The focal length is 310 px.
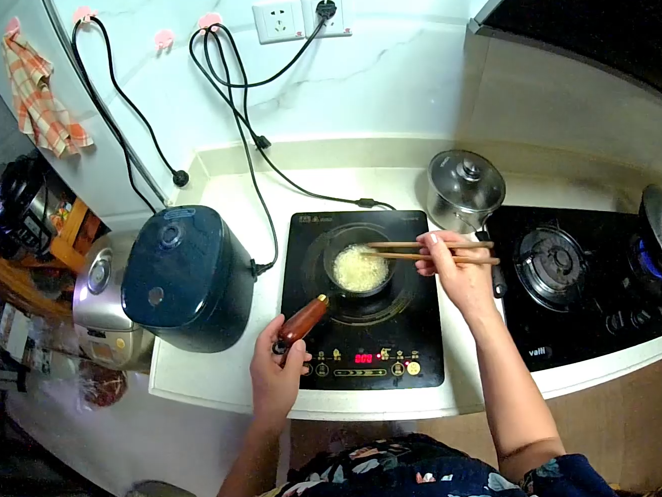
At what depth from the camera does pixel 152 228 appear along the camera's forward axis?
1.586ft

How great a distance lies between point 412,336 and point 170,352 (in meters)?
0.480

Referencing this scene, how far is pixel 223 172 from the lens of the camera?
0.771 meters

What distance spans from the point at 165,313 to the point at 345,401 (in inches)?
13.12

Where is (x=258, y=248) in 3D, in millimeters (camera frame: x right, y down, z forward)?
(-154, 0, 646)

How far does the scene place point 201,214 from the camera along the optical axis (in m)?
0.495

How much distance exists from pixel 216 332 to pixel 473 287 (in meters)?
0.400

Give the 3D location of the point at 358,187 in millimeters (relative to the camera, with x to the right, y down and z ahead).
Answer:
(63, -143, 711)

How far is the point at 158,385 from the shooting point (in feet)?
1.747

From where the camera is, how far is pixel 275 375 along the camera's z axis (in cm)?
37.9

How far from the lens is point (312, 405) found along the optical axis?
495 mm

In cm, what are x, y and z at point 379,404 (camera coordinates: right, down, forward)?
(8.1, 26.9, 47.8)

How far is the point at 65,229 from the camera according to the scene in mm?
545

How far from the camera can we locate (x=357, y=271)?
540 millimetres

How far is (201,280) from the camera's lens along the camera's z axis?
440 mm
